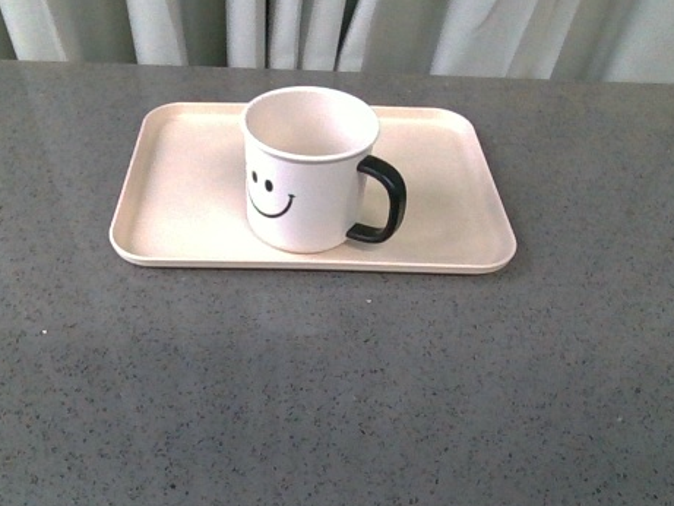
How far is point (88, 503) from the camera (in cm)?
31.4
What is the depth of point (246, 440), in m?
0.338
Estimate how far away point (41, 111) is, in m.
0.573
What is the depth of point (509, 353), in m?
0.386
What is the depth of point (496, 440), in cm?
34.5
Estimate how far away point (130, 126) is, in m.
0.557
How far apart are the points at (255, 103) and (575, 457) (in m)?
0.316
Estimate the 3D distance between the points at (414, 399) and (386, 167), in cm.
15.9
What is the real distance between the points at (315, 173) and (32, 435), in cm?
24.5
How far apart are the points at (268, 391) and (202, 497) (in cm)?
8.0
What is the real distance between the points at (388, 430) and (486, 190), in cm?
25.8
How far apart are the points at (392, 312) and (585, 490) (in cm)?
16.2
